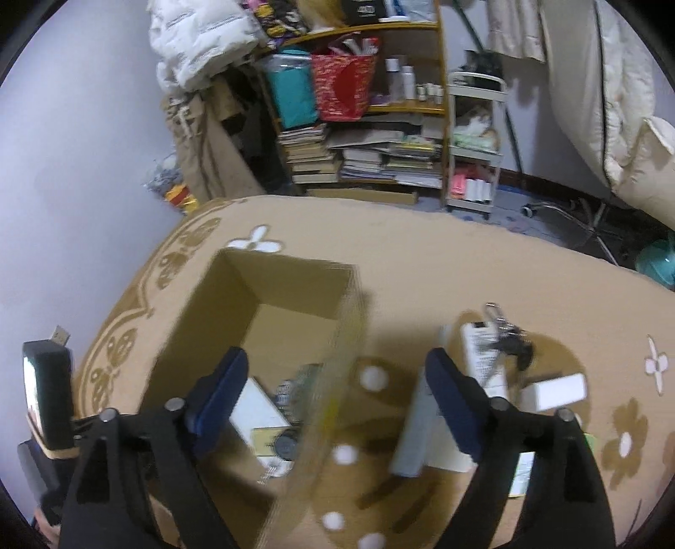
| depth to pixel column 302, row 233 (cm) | 41.1 |
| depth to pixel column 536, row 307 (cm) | 25.7 |
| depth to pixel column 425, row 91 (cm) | 72.4 |
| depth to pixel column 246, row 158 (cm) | 111.1 |
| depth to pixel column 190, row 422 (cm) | 6.4 |
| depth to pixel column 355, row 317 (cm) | 22.3 |
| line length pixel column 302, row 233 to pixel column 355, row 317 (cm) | 22.8 |
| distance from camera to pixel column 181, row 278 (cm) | 41.0 |
